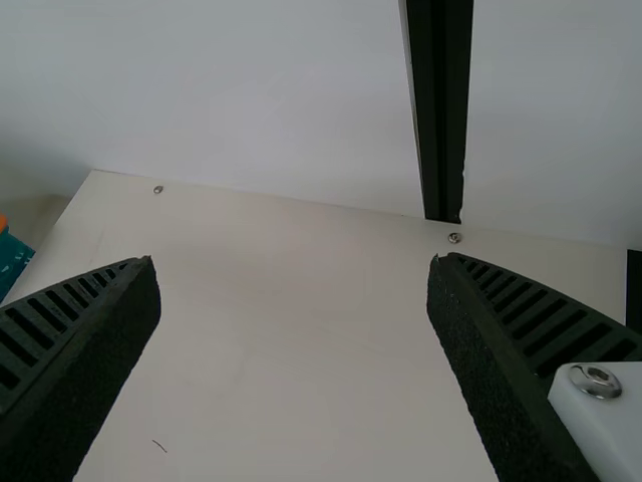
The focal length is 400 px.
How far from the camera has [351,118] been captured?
1.166ft

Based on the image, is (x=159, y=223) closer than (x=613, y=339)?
No

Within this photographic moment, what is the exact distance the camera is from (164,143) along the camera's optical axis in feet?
1.671

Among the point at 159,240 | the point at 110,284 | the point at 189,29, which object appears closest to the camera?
the point at 110,284

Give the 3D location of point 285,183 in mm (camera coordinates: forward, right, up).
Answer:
(497, -46, 72)

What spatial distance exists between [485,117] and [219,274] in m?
0.349

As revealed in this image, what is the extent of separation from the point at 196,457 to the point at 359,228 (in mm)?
301

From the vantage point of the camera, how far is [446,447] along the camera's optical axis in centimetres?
34.2

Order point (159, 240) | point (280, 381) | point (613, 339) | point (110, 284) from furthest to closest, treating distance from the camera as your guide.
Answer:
point (159, 240) > point (280, 381) > point (110, 284) > point (613, 339)

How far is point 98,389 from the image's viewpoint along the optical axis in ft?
0.258

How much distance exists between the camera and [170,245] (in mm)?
541

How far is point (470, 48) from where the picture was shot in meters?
0.256

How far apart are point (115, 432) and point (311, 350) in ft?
0.781

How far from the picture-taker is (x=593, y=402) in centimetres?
5.6

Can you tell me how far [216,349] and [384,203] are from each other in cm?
25.6

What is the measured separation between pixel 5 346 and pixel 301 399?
0.355 m

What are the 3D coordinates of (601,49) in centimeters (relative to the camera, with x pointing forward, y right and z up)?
(22.9, 16.4, 11.2)

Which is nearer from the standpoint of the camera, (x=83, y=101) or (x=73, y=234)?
(x=83, y=101)

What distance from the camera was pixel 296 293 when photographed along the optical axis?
1.489 feet

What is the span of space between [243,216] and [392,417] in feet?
1.014

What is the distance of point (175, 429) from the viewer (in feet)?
1.363

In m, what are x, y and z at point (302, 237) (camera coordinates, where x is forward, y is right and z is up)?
(0.489, -0.024, 0.004)

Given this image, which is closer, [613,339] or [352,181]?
[613,339]
